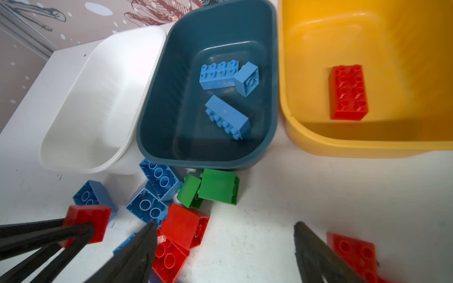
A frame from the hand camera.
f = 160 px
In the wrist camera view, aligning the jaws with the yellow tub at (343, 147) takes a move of 10 cm to the right and 2 cm up.
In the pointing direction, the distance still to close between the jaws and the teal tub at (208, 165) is 6 cm.
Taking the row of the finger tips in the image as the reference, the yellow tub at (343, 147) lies above it.
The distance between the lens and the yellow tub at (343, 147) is 13 cm.
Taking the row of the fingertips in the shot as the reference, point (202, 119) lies above it.
